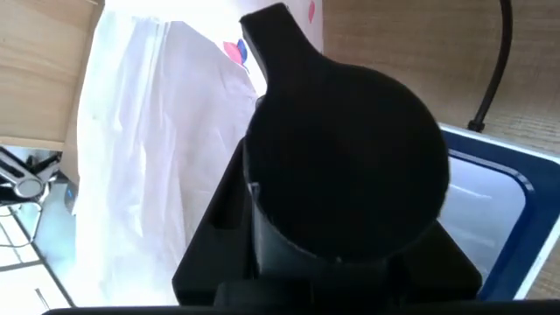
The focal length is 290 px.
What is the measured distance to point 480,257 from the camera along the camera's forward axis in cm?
13.3

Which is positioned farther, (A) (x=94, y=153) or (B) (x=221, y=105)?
(B) (x=221, y=105)

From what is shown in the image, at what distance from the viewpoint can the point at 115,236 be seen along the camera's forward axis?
0.280 m

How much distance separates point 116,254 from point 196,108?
0.569 feet

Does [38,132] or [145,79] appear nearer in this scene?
[145,79]

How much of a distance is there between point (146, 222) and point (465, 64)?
0.321 metres

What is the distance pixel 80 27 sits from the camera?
535 mm

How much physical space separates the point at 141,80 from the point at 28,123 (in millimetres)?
414

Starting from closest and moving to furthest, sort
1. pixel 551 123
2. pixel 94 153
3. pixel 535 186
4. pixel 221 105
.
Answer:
pixel 535 186 → pixel 551 123 → pixel 94 153 → pixel 221 105

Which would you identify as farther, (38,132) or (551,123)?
(38,132)

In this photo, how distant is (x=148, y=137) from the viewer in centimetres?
30.7

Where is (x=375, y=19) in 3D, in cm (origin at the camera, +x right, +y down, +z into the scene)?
(8.2, -11.6, 24.1)

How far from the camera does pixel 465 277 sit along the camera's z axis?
0.231ft

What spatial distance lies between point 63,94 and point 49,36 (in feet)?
0.351

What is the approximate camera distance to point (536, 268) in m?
0.120

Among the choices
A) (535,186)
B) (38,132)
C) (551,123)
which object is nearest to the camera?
(535,186)

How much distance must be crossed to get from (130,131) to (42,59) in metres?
0.387

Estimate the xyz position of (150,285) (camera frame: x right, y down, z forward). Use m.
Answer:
(-0.132, 0.133, 0.290)

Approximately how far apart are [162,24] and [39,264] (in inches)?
123.59

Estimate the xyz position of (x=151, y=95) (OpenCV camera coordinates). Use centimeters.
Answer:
(-13.4, -6.4, 29.9)

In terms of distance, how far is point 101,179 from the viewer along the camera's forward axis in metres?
0.276

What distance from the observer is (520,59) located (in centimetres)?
18.1

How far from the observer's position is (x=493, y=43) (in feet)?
0.626
